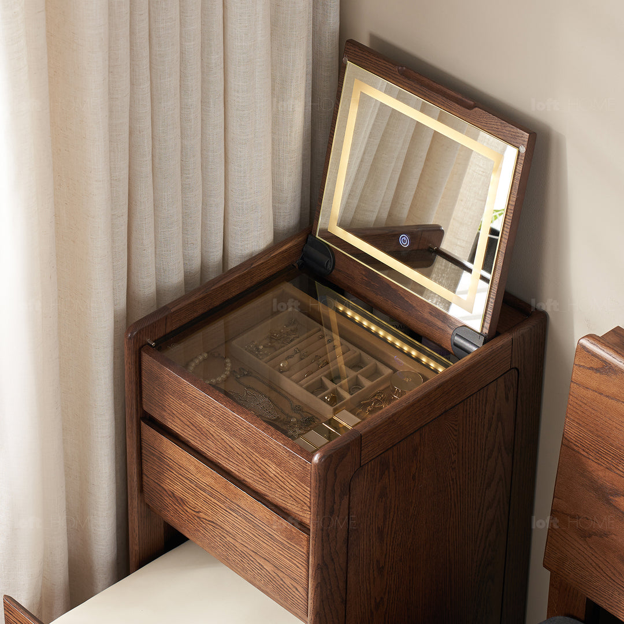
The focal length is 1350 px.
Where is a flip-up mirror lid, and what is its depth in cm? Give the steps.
Pixel: (422, 193)
Endpoints: (352, 41), (484, 335)
Apparent size = √((484 − 352)² + (335 − 41)²) = 322 px
Actual size ≈ 46.7 cm
Distance from the camera = focal length × actual size ÷ apparent size = 1350 × 46.7 ÷ 322 = 195.8 cm
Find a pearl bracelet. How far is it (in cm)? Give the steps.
Pixel: (205, 356)
Endpoints: (191, 360), (229, 371)
Apparent size = √((229 − 191)² + (371 − 360)²) = 40 px
Actual size ≈ 5.7 cm
Distance from the camera = focal length × actual size ÷ apparent size = 1350 × 5.7 ÷ 40 = 192.4 cm
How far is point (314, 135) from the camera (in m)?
2.163
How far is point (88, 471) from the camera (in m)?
2.072
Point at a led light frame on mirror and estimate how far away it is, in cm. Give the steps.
Pixel: (435, 125)
Endpoints: (345, 70), (483, 312)
Apparent size = √((483 − 345)² + (312 − 70)²) = 279 px
Actual size ≈ 39.7 cm
Distance from the camera = focal length × actual size ÷ apparent size = 1350 × 39.7 ÷ 279 = 192.1 cm
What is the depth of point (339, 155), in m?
2.042
